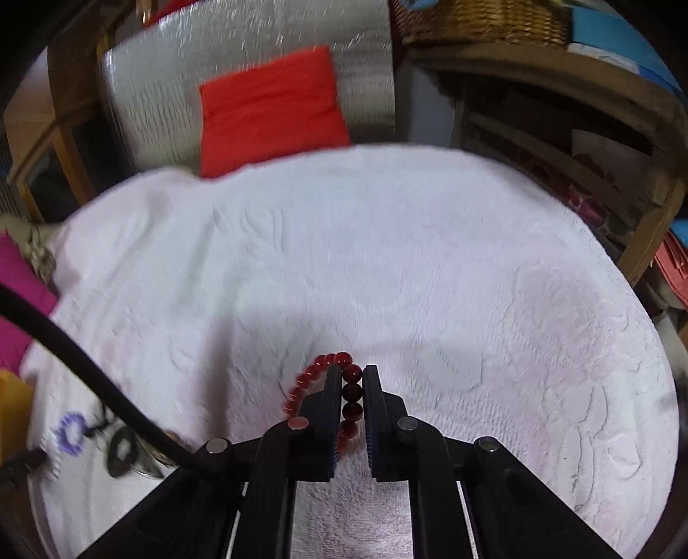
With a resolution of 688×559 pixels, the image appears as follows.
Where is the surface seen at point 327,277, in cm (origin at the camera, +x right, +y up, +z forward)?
(-1.8, 2.2, 22.3)

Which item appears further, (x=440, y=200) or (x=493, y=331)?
(x=440, y=200)

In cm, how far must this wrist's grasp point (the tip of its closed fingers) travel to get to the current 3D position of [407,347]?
6.3

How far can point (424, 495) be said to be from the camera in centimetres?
5.0

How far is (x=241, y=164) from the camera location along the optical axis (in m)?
0.543

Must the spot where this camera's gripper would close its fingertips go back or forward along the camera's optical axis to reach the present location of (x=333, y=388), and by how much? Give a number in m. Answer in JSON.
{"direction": "back", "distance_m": 0.028}

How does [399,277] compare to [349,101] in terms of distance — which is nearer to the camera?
[399,277]

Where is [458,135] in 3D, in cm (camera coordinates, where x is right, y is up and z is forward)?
(40.5, 61.8, 77.1)

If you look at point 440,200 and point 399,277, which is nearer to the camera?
point 399,277

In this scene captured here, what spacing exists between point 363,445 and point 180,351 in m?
0.161

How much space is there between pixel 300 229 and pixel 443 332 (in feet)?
0.599

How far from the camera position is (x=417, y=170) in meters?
0.363

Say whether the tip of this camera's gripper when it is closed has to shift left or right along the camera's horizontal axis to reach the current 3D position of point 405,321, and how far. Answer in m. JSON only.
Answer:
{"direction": "right", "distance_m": 0.041}

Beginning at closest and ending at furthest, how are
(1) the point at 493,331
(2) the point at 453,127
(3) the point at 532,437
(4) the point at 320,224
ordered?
(3) the point at 532,437 → (1) the point at 493,331 → (4) the point at 320,224 → (2) the point at 453,127

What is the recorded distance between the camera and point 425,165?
37.5cm

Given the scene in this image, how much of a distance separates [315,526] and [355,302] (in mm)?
159

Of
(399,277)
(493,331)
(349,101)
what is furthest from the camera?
(349,101)

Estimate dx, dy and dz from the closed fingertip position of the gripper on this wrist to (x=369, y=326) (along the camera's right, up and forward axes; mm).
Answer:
(14, 20, 61)

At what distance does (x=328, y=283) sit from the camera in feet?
0.716

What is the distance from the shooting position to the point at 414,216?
27.5 centimetres

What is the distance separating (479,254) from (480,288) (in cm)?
4.6

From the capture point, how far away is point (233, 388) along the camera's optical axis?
16.5cm

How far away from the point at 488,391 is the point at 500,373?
0.017 m

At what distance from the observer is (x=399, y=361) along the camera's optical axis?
0.563 feet

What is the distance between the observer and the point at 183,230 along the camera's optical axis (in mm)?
333

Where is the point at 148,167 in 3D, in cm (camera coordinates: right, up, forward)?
(-74.8, 50.9, 68.4)

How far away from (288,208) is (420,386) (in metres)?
0.261
